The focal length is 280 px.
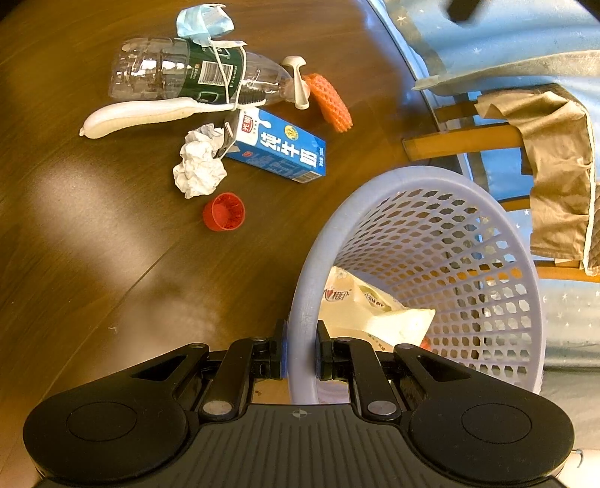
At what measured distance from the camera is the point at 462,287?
0.751ft

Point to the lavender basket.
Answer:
[304, 278]

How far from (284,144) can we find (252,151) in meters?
0.038

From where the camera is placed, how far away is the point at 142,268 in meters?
0.216

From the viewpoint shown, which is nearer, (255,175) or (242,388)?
(242,388)

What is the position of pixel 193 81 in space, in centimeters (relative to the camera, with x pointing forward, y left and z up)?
(19.3, 8.8, 15.6)

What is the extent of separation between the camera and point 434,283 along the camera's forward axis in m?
0.249

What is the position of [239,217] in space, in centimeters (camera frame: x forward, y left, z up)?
(26.3, 5.5, 4.4)

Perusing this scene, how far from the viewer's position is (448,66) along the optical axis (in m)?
0.566

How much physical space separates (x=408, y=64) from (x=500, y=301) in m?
0.762

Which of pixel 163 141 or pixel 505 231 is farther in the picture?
pixel 163 141

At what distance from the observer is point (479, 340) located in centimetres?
22.4

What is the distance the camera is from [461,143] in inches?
17.81

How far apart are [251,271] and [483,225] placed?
226 millimetres

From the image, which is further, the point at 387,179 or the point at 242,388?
the point at 387,179

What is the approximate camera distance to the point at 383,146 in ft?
1.582

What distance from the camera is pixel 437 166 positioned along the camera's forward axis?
2.228 feet

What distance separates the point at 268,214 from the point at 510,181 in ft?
2.957
